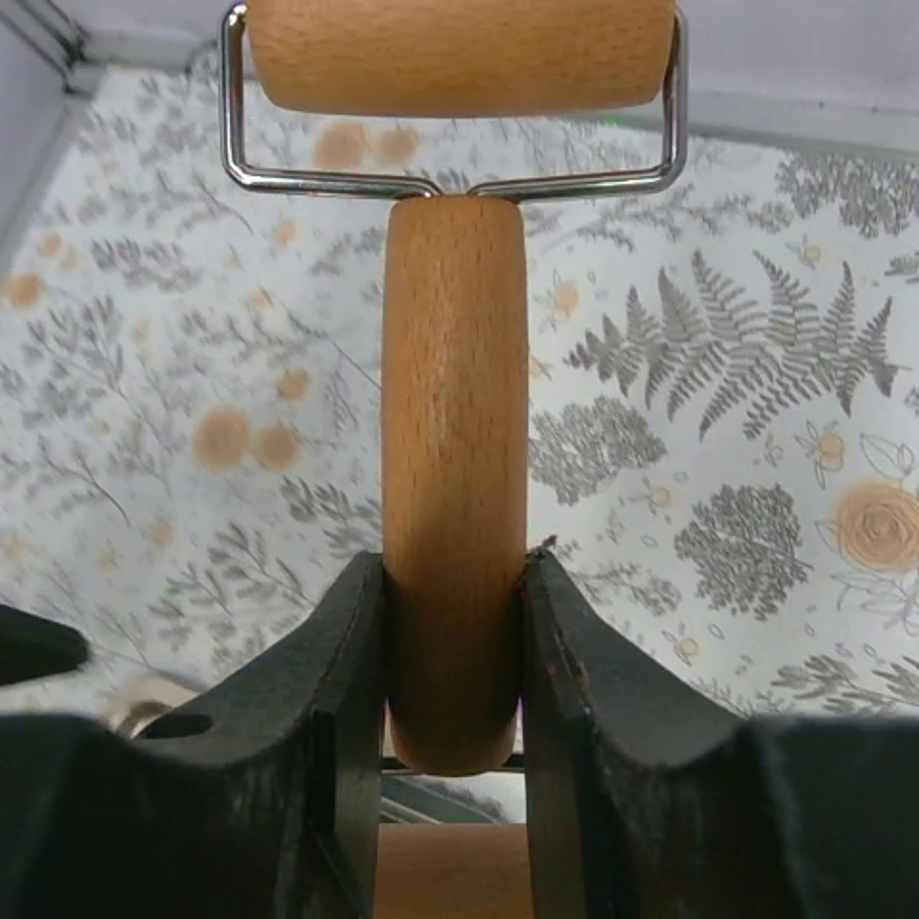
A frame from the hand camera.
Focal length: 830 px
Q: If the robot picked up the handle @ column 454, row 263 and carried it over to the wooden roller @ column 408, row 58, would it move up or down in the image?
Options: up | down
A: up
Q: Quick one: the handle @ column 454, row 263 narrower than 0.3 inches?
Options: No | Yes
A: No
